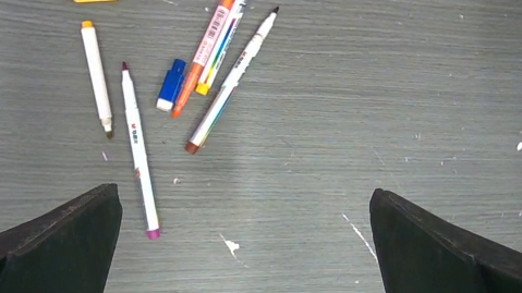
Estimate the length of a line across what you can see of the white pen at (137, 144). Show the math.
Physical size ≈ 13.5 cm
Opposite edges: (123, 62), (154, 238)
Size in pixels = √((154 − 123)² + (238 − 62)²) = 179 px
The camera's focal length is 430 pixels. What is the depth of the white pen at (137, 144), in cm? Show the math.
Distance from the camera = focal length × physical size ÷ size in pixels = 430 × 13.5 ÷ 179 = 32.4 cm
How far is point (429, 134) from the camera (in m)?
0.372
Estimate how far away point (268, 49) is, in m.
0.344
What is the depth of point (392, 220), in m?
0.127
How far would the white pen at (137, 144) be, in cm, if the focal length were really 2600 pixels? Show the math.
Distance from the camera = focal length × physical size ÷ size in pixels = 2600 × 13.5 ÷ 179 = 196.1 cm
